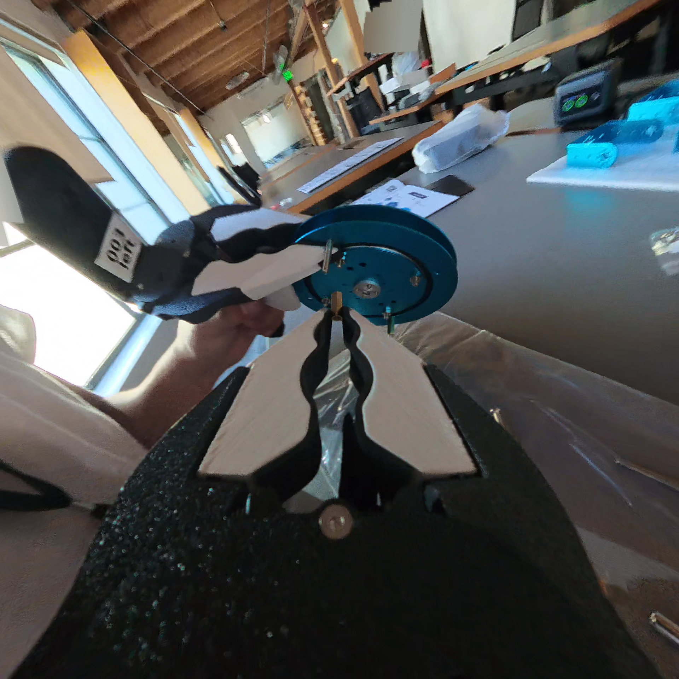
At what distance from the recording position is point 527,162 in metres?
0.452

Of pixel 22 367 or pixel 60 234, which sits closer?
pixel 60 234

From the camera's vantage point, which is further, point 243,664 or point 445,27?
point 445,27

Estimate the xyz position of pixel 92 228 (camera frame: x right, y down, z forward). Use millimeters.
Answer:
(-155, -69, 179)

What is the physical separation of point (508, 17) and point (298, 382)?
20.747 ft

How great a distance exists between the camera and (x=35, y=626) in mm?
157

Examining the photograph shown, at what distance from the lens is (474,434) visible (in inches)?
2.83

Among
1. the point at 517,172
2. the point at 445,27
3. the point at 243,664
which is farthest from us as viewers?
the point at 445,27

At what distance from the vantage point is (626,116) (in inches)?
16.32

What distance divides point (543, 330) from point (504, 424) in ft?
0.291

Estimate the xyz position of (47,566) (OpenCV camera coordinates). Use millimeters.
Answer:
(-179, 139, 175)

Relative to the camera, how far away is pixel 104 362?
6.801ft

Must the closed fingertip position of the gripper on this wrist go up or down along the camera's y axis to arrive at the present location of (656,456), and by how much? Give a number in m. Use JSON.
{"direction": "down", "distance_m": 0.072}

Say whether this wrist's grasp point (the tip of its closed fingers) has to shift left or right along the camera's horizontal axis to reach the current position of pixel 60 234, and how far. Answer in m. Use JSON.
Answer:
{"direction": "left", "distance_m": 0.157}

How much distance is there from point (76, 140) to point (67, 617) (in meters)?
4.000

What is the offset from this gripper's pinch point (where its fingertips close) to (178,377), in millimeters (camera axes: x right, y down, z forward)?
(-166, 54, 142)

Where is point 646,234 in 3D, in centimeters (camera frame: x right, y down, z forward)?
(26.2, -9.0, 24.3)

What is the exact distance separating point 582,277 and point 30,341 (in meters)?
0.504

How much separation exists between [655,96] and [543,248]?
1.024ft

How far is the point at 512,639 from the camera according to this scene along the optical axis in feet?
0.128

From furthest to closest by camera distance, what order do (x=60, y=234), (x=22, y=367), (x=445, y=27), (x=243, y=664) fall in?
(x=445, y=27)
(x=22, y=367)
(x=60, y=234)
(x=243, y=664)

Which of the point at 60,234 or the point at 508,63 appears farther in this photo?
the point at 508,63

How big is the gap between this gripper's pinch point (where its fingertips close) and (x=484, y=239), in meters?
0.286

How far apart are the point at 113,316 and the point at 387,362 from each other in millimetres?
3039

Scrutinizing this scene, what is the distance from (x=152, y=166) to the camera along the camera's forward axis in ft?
12.600

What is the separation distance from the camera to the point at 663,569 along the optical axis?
4.53 inches

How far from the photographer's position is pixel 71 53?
3.191m
